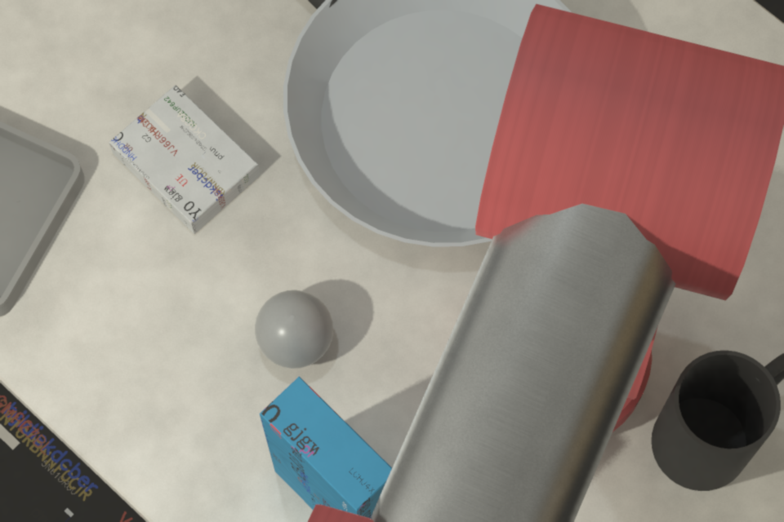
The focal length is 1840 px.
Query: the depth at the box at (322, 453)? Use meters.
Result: 1.16
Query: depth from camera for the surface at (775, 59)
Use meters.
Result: 1.43
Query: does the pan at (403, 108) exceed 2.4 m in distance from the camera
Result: no
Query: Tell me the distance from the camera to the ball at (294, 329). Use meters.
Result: 1.30
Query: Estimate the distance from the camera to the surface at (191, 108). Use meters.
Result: 1.39
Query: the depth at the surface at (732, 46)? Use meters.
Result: 1.44
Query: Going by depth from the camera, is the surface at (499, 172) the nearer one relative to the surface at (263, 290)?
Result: yes
